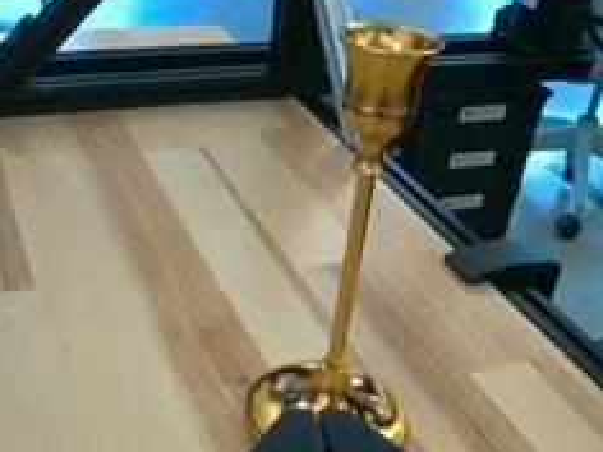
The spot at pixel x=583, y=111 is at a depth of 2.635 meters.
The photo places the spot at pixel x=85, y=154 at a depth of 0.548 meters.
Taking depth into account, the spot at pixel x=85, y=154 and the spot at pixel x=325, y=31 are 0.197 meters apart.
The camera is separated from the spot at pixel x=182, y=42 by 0.724 meters.
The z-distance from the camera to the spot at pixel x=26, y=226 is 0.461 meters.
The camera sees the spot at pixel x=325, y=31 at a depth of 0.617 meters.
